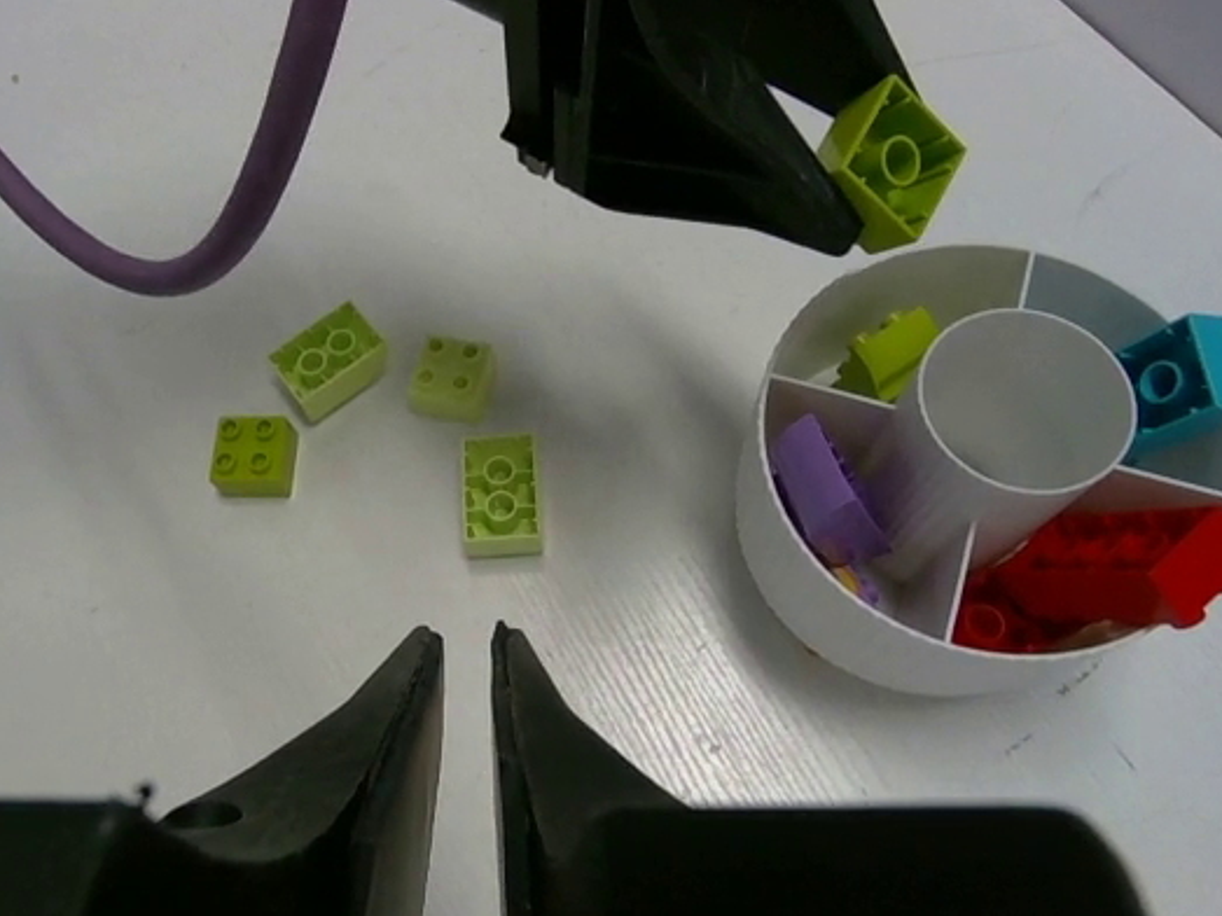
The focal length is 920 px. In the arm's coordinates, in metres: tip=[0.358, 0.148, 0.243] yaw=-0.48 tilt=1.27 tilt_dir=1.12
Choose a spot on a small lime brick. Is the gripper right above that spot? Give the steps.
Small lime brick: at (253, 463)
Where the gripper would land: (534, 805)
Offset right in the image: about -0.121 m
Offset up in the image: about 0.142 m
Image right, in the arm's axes = (cos(yaw), sin(yaw)) = (cos(-0.48), sin(-0.48)) = (0.887, -0.462)
Image up, in the arm's axes = (-sin(yaw), cos(yaw)) = (0.462, 0.887)
Move = offset right * image right + offset up * image up = -0.121 * (0.887, -0.462) + 0.142 * (0.462, 0.887) = (-0.042, 0.182) m
Target = tip + move = (0.358, 0.148) + (-0.042, 0.182) = (0.316, 0.330) m
Length of the move = sqrt((-0.042)^2 + 0.182^2) = 0.187 m
Lined up (within 0.02 m)? 0.187 >= 0.02, so no
